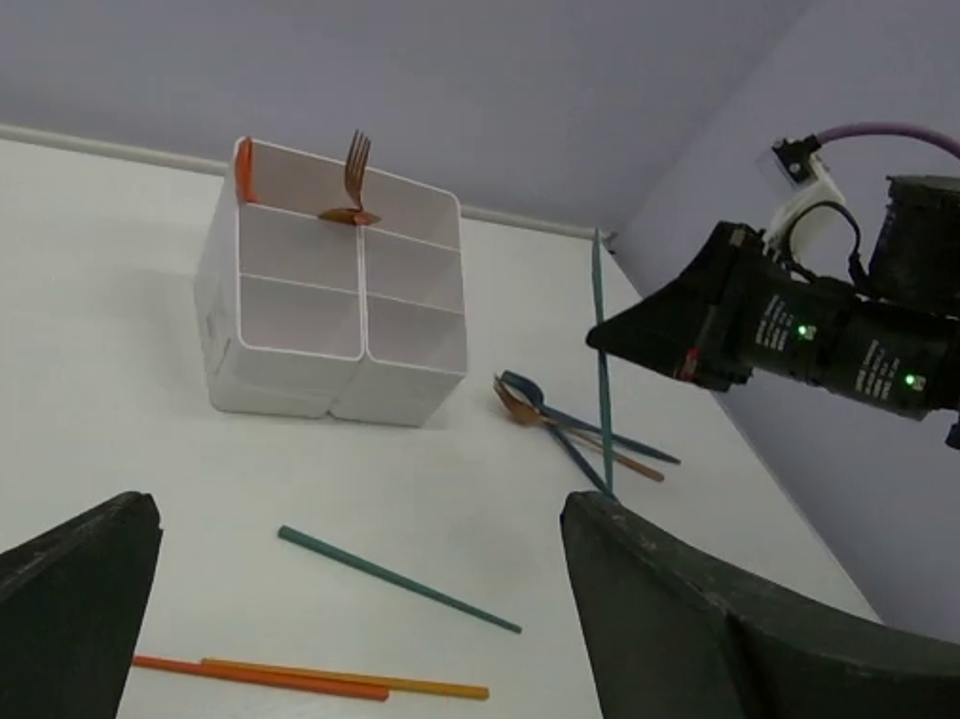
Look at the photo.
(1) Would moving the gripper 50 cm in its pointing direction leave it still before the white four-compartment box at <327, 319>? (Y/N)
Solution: N.
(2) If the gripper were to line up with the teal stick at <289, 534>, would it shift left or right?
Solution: left
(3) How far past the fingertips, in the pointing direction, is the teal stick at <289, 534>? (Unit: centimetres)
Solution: 17.0
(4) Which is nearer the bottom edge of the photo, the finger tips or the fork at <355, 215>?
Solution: The finger tips.
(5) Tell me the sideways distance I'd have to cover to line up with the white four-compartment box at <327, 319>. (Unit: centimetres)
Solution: left: 3.7
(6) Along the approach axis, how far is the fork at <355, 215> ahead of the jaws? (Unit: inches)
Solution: 14.9
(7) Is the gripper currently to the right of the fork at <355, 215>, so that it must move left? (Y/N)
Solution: Y.
